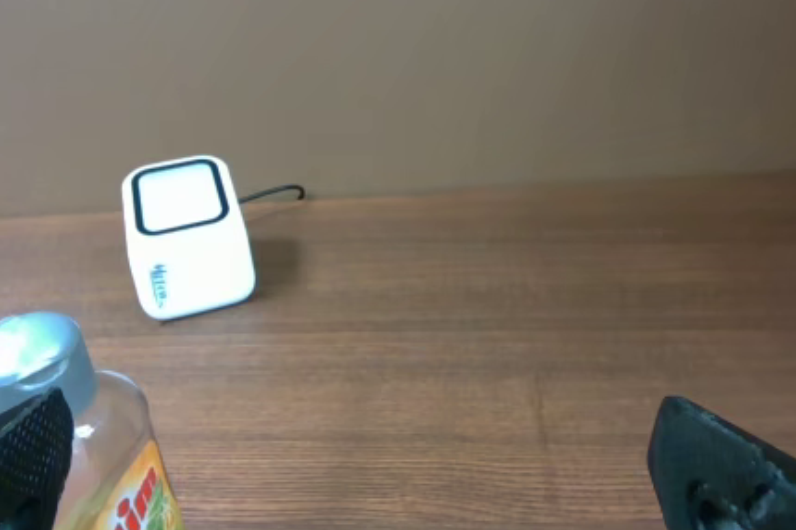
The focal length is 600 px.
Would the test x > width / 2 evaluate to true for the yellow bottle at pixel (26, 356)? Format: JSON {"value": "no"}
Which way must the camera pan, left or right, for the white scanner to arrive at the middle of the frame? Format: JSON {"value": "left"}
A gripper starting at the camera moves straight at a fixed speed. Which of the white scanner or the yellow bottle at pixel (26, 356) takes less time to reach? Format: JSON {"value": "the yellow bottle"}
